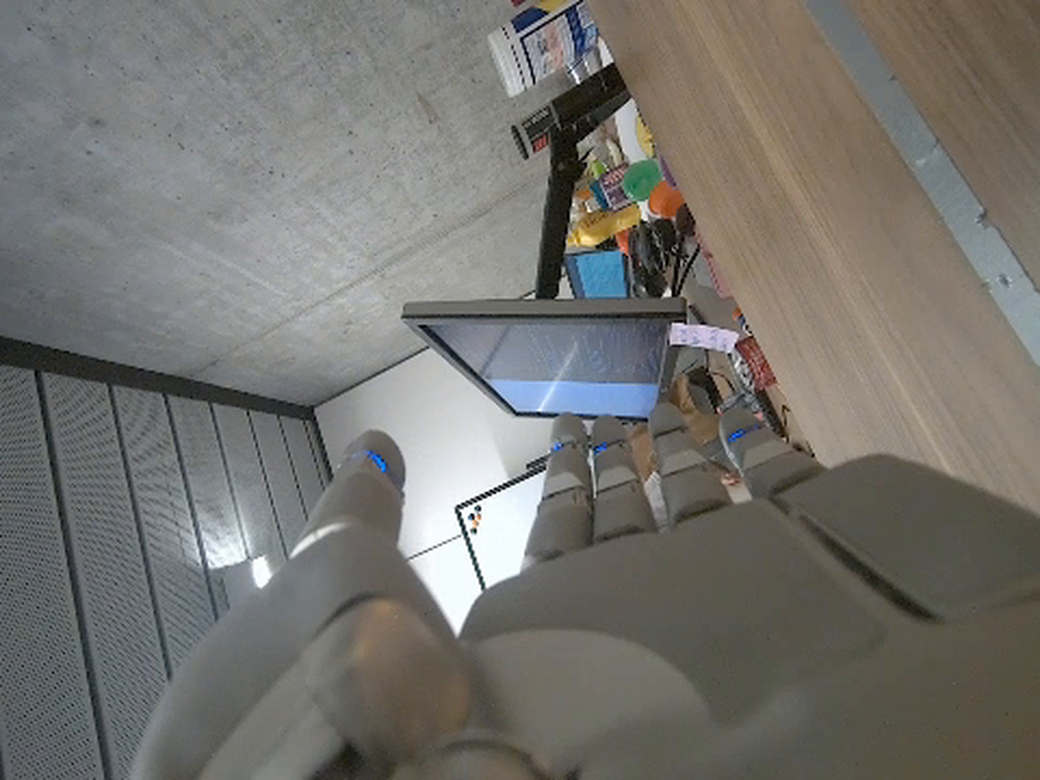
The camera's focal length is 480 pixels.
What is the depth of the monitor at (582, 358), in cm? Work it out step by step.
True size ≈ 35.8 cm
Opposite edges: (445, 358), (672, 358)
Apparent size = 672 - 445 = 227 px
Depth = focal length * true size / apparent size = 480 * 35.8 / 227 = 75.7 cm
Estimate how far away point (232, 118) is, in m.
1.025
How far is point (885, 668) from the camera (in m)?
0.046
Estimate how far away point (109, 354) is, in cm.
156.4
